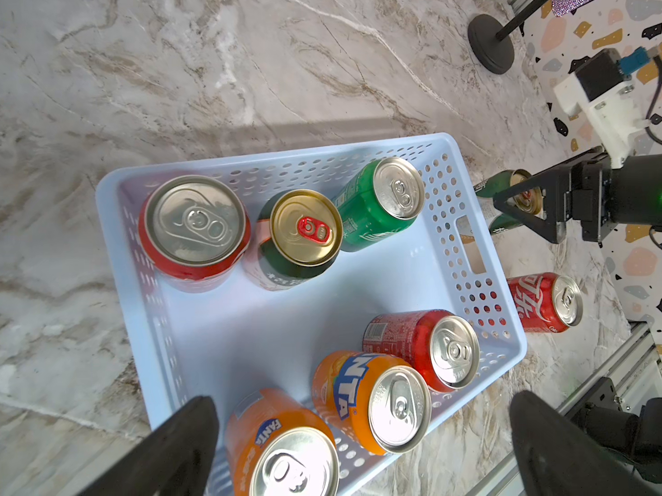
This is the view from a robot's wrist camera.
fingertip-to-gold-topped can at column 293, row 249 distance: 5.1 inches.
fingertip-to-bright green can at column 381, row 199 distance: 6.9 inches.
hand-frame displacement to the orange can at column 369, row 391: Right 0.2 inches, down 3.9 inches and forward 3.2 inches.
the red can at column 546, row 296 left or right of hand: Right.
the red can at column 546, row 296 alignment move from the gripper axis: Right 8.0 inches and down 4.6 inches.
